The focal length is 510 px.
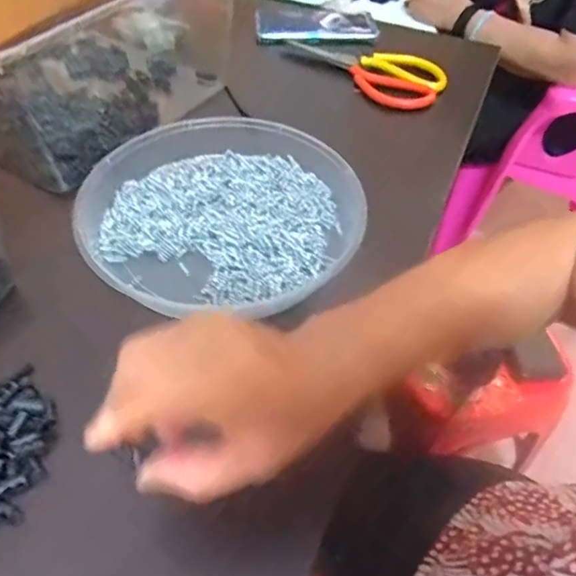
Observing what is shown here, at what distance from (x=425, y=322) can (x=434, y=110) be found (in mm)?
595

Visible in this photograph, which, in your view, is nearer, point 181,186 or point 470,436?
point 181,186

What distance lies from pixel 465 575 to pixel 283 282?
0.796ft

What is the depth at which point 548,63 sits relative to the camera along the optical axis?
2.812ft

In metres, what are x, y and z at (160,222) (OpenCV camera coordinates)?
(-0.112, -0.057, 0.452)

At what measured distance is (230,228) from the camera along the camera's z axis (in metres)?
0.45

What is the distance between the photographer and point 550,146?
1020 mm

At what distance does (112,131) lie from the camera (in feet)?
1.78

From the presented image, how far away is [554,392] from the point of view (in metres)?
0.72

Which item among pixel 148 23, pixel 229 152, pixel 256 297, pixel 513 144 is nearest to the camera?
pixel 256 297

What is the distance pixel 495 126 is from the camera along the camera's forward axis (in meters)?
1.02

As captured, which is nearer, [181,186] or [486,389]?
[181,186]

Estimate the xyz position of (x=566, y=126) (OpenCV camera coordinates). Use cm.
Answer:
(51.8, -30.0, 95.3)

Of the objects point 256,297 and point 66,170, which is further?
point 66,170

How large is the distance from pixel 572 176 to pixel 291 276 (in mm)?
907

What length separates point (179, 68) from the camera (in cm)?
64.6

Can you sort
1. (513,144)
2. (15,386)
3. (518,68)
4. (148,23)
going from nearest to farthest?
(15,386) → (148,23) → (518,68) → (513,144)

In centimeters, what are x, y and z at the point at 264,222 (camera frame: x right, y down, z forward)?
(-2.1, -5.7, 45.0)

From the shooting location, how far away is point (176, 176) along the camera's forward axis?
19.40 inches

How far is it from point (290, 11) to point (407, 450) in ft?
2.13

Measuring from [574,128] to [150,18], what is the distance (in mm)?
766

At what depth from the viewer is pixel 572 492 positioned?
0.42m

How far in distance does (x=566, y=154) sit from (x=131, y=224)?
928mm
